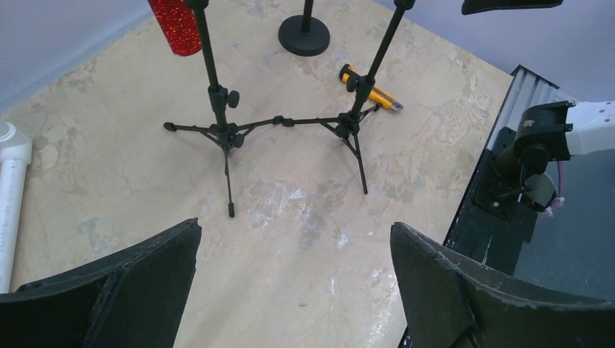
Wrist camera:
Input: How far is the microphone seen at x=170, y=17 in front of your fingers, counting only the gripper's forward direction? Use inches.
Output: 10.3 inches
Input: With respect to the gripper, is the microphone seen at x=170, y=17 located on the left or on the right?
Output: left
Input: Find the left/right offset of the small black knob seen at x=233, y=96 relative to the tips of the gripper. Use inches.
Output: left by 3.5 inches
